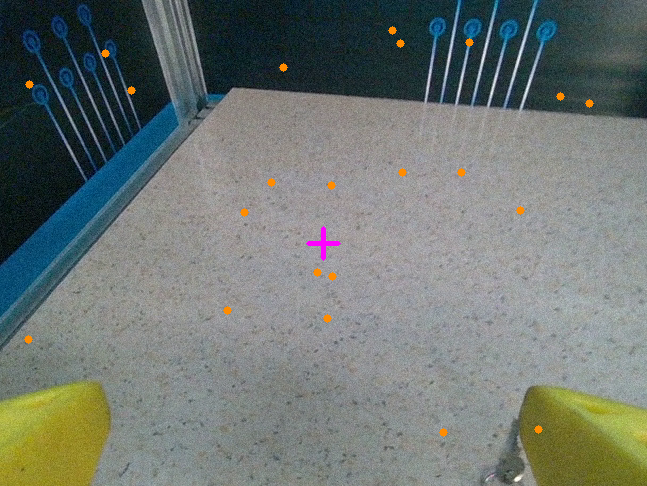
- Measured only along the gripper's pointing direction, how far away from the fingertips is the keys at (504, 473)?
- 7.6 cm
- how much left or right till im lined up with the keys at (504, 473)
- 10.3 cm to the right
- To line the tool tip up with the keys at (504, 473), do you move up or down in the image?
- down
